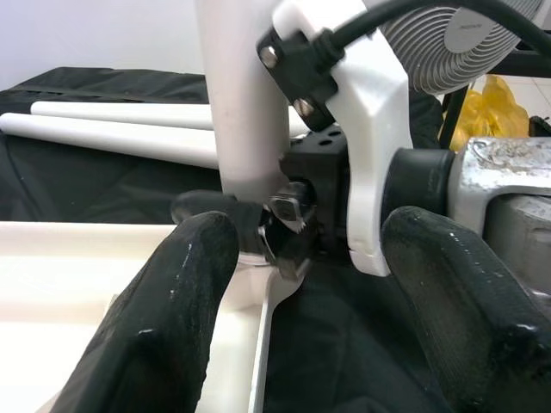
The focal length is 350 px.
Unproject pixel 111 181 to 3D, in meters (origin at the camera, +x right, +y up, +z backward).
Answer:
(-0.136, 0.021, -0.285)

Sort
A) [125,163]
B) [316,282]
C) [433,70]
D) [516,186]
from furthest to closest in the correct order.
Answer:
[433,70] → [125,163] → [316,282] → [516,186]

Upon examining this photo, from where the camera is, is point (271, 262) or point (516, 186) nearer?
point (516, 186)

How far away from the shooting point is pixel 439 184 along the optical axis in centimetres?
11.7

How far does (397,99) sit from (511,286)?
0.269 ft

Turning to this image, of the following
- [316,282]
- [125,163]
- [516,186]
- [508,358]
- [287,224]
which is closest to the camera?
[508,358]

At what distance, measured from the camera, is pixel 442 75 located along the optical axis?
1.534ft

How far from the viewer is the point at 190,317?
6.4cm

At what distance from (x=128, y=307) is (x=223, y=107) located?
107 mm

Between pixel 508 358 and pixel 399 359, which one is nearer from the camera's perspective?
pixel 508 358

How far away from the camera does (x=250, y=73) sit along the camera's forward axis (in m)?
0.14

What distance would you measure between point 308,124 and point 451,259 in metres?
0.08

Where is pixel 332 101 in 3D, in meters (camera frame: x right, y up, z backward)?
(0.018, 0.034, -0.114)

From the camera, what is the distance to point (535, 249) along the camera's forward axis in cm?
9.8

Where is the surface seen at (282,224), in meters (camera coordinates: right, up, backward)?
(0.002, -0.007, -0.140)

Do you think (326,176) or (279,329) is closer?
(326,176)

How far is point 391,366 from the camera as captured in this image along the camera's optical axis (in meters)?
0.16

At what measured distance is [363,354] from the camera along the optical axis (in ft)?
0.55

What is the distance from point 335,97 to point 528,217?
0.07m

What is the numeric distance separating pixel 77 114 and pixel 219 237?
1.062 ft

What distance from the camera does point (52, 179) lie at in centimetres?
29.1

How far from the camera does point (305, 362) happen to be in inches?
6.62

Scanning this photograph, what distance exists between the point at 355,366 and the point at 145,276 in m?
0.13
